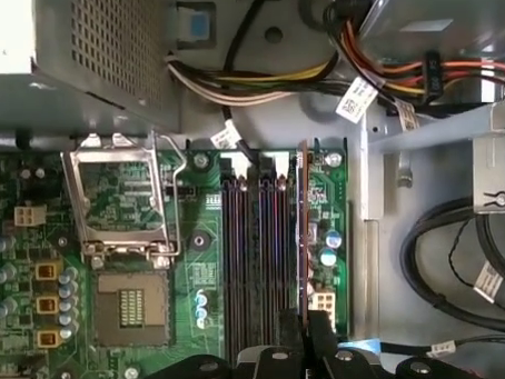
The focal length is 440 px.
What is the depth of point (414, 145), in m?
0.16
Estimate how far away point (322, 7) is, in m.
0.25
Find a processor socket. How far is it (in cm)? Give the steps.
Location: (129, 305)
Edge pixels: (95, 310), (168, 310)
Size in the image = 168 - 95 = 73 px
True size ≈ 4.0 cm
Depth = focal length * true size / size in the image = 440 * 4.0 / 73 = 24.1 cm
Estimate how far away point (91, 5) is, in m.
0.13
